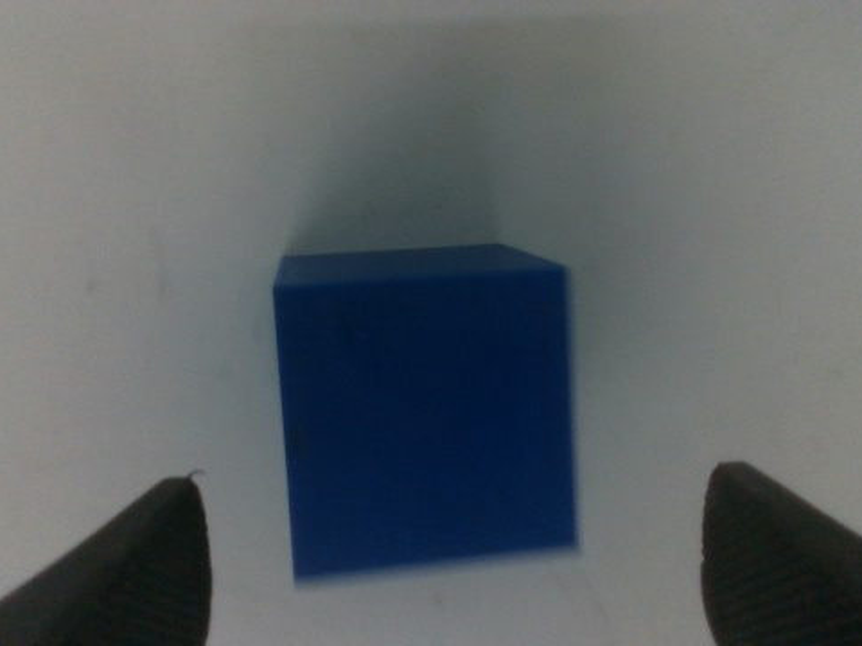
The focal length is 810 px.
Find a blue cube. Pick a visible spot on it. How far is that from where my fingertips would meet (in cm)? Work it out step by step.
Where the fingertips would meet: at (453, 535), depth ≈ 11.9 cm
Blue cube: at (428, 413), depth ≈ 13.7 cm
Ahead = object depth - fingertip depth = 13.7 - 11.9 = 1.8 cm
Right of the fingertips ≈ -0.4 cm
Down from the fingertips ≈ -1.6 cm
Distance = √(ahead² + right² + down²) = √(1.8² + (-0.4)² + (-1.6)²) = 2.4 cm
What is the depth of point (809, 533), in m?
0.093
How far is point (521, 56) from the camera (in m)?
0.180
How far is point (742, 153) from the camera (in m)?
0.192
